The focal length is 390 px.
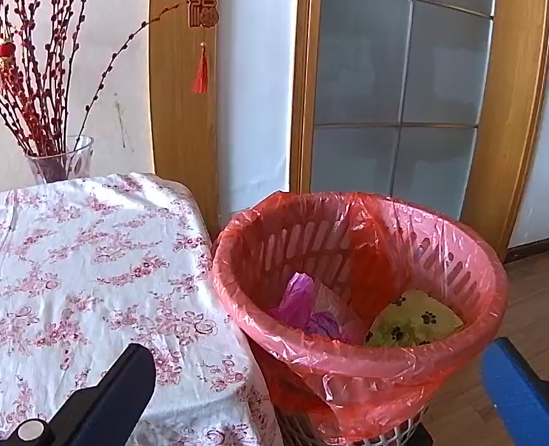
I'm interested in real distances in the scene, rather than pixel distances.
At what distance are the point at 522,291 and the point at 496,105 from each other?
804 millimetres

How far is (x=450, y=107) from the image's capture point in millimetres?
1484

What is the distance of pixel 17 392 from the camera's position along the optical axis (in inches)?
8.54

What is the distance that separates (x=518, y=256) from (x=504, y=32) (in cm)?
103.6

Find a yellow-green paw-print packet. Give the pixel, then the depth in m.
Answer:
(416,321), 0.398 m

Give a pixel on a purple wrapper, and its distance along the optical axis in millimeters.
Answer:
(301,305), 343 millimeters

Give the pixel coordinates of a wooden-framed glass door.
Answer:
(403,28)

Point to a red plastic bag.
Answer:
[359,328]

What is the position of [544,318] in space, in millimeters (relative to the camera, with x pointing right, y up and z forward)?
(1053, -376, 1251)

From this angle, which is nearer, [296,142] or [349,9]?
[296,142]

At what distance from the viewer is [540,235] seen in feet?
5.276

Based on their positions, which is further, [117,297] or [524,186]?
[524,186]

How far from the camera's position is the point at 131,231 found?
1.417 feet

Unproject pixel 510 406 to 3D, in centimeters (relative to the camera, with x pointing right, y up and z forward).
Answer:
(6.1, -4.8, 8.1)

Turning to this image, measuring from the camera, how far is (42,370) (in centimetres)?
23.9

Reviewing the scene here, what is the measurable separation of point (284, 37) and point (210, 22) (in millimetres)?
354

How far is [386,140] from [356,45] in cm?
40.0

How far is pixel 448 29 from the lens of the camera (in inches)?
51.90

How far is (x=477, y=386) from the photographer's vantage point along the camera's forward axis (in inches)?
39.47

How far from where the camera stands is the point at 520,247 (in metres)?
1.591

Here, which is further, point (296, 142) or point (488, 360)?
point (296, 142)
